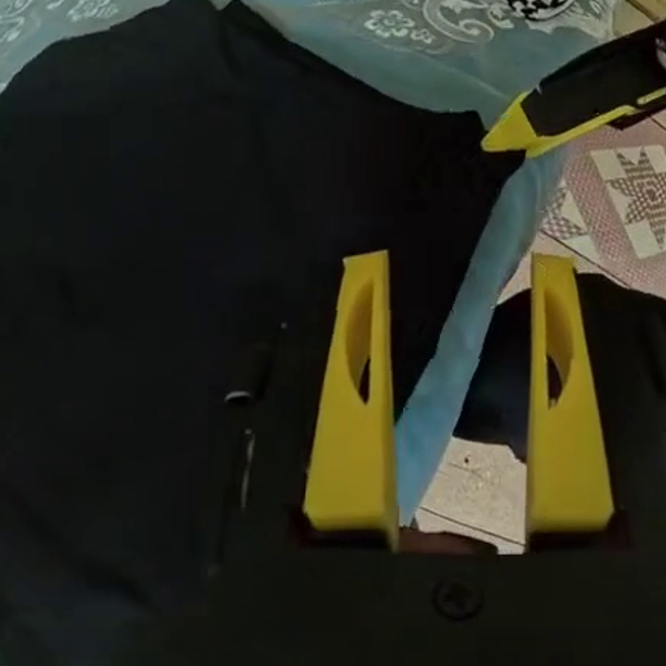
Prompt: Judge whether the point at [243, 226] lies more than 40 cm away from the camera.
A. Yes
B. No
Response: B.

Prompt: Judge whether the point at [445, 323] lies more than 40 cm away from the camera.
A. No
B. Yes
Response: A.

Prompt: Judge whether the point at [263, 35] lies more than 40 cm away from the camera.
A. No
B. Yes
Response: A.

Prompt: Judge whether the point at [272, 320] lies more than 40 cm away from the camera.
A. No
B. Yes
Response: A.

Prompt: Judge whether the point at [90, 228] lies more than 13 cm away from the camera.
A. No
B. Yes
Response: B.

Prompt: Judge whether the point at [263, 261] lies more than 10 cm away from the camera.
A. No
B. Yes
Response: B.

